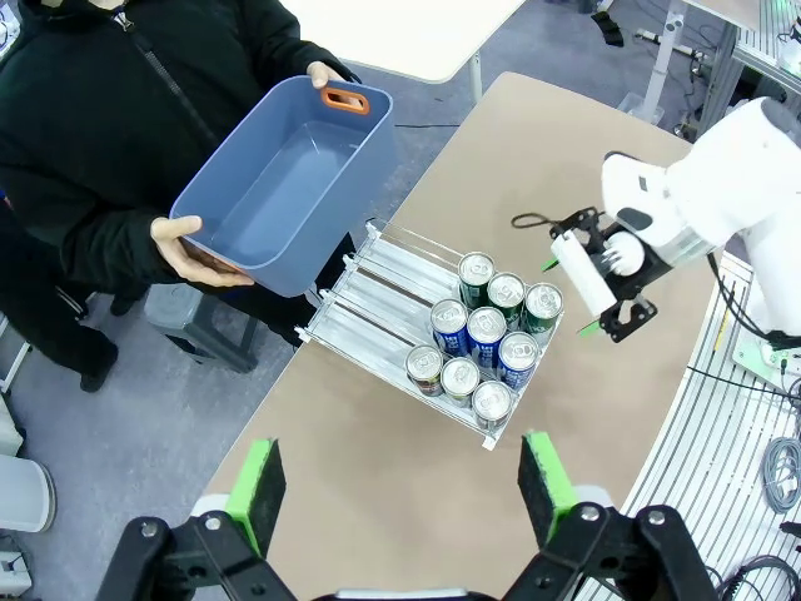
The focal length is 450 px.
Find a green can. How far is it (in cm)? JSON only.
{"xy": [505, 288], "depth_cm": 60.0}
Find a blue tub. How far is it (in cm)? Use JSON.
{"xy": [293, 178], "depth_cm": 61.3}
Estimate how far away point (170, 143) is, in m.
0.557
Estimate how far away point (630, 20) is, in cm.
224.2
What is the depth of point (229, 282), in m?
0.538
